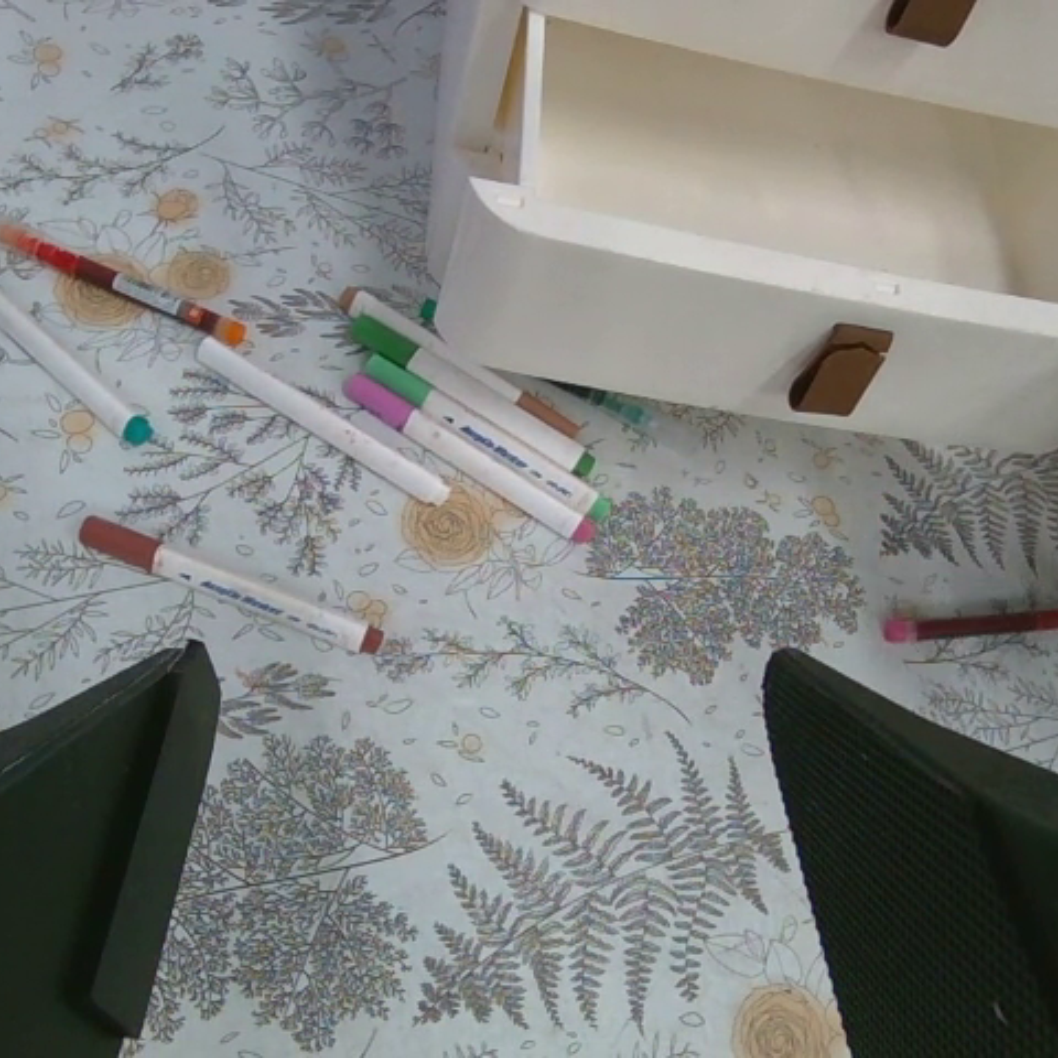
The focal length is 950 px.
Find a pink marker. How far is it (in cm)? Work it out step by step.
Position in the image: (386, 406)
Endpoints: (349, 382), (591, 538)
Size in pixels = √((591 - 349)² + (538 - 382)²) = 288 px
Real size ≈ 12.4 cm
Distance = focal length · real size / size in pixels = 950 · 12.4 / 288 = 40.9 cm
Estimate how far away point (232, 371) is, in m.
0.40
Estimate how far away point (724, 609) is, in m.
0.41
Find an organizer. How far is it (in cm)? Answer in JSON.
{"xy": [743, 177], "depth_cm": 39.1}
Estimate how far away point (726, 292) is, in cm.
29.4
